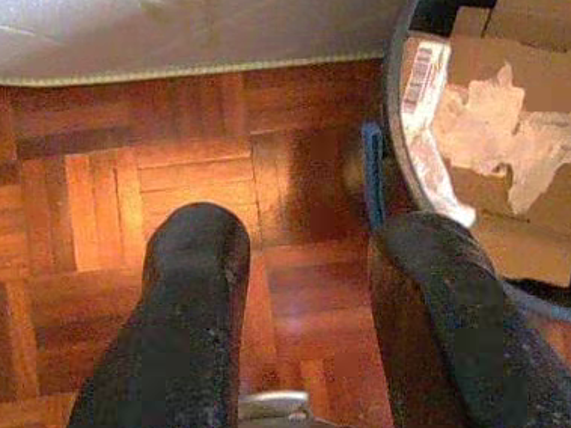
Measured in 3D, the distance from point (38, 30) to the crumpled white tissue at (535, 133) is 41.7 cm.
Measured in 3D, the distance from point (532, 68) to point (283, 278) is 31.1 cm.
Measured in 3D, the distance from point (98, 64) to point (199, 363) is 55.9 cm.
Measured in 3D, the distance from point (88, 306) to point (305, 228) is 24.1 cm.
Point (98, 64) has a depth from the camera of 57.2 cm.
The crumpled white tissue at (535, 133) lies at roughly 51.3 cm from the camera.
